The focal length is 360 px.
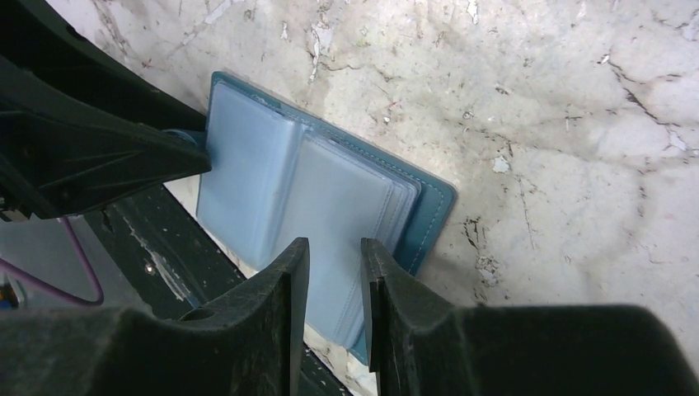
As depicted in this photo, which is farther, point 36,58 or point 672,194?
point 36,58

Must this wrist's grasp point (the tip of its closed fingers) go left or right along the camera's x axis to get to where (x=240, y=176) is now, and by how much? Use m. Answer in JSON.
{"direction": "left", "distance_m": 0.058}

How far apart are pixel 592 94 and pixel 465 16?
0.05 metres

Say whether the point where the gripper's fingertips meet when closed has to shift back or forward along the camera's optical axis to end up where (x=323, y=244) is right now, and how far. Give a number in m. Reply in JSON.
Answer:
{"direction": "forward", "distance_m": 0.030}

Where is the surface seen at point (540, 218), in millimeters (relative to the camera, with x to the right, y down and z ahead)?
(69, 7, 131)

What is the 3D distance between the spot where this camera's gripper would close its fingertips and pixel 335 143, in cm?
5.1

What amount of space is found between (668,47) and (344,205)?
12.5 cm

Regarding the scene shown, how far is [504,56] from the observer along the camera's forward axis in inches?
5.03

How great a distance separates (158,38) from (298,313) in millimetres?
233

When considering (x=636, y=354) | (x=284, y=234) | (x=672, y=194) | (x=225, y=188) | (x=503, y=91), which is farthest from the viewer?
(x=225, y=188)

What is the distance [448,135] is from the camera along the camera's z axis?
0.474 feet

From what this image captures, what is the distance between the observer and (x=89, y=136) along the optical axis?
0.17 m

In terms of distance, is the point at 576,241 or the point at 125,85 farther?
the point at 125,85

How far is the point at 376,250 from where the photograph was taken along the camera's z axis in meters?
0.12

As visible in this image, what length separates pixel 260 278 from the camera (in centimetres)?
9.8

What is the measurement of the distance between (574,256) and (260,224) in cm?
15.2

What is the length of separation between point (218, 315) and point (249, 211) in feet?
0.47

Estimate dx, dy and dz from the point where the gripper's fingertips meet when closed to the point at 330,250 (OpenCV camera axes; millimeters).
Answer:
(-4, 6, 28)

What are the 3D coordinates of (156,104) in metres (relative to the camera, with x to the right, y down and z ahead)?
(-0.114, -0.056, 0.207)

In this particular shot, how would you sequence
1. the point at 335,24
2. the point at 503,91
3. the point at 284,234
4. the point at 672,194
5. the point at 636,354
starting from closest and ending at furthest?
the point at 636,354 < the point at 672,194 < the point at 503,91 < the point at 335,24 < the point at 284,234

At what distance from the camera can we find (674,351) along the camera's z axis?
0.104 feet

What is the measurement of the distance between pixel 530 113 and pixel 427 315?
0.09 meters

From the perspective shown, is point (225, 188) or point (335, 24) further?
point (225, 188)

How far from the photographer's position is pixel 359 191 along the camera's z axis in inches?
6.38

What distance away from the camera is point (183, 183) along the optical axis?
0.26m

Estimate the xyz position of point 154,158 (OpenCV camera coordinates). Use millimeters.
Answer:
(-107, -23, 192)

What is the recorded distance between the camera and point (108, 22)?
0.933 feet
